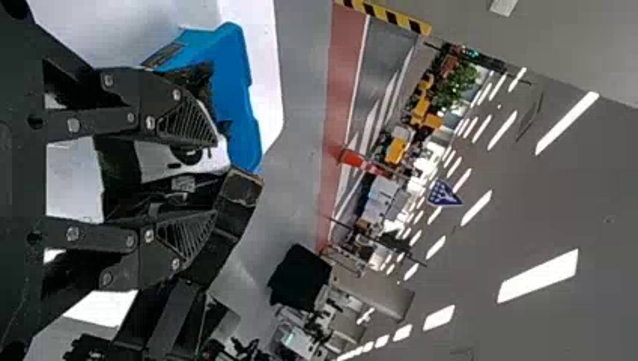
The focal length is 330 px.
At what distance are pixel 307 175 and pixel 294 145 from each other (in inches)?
35.85

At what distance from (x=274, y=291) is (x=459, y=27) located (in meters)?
4.246

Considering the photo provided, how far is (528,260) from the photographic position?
3438 mm

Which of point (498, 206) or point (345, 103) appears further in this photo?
point (498, 206)

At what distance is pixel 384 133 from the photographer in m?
8.429

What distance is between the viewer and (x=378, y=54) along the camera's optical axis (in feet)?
14.953

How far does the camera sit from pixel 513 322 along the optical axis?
10.289ft

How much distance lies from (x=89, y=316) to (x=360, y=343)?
848.1 centimetres

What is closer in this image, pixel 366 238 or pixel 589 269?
pixel 589 269

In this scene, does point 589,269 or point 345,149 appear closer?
point 589,269

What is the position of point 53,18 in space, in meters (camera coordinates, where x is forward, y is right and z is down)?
(0.309, -0.254, -0.154)

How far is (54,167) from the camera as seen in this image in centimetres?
37.0

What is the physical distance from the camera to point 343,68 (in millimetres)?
3600

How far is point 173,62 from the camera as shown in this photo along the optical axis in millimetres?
377

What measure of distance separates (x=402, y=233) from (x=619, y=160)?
22.822 feet

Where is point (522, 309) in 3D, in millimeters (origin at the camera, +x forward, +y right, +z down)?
(3105, 1959, 1253)

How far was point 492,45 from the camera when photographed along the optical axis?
7.069 ft
